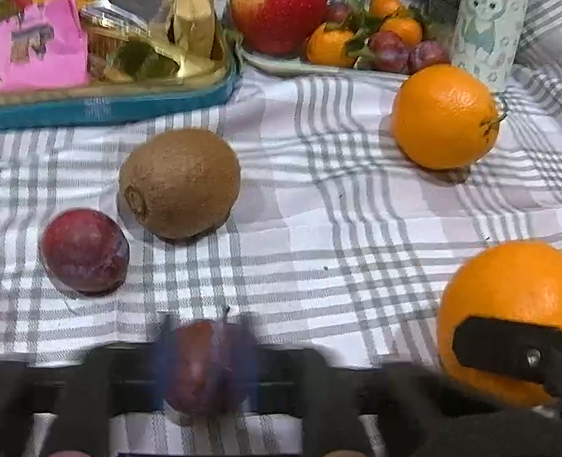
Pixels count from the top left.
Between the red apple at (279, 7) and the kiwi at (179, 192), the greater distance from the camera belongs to the red apple.
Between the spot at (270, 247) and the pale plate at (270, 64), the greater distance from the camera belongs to the pale plate at (270, 64).
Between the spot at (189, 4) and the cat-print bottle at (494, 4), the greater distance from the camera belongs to the cat-print bottle at (494, 4).
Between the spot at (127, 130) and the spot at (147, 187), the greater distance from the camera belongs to the spot at (127, 130).
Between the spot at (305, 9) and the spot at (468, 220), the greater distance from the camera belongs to the spot at (305, 9).
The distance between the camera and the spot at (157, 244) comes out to 9 inches.
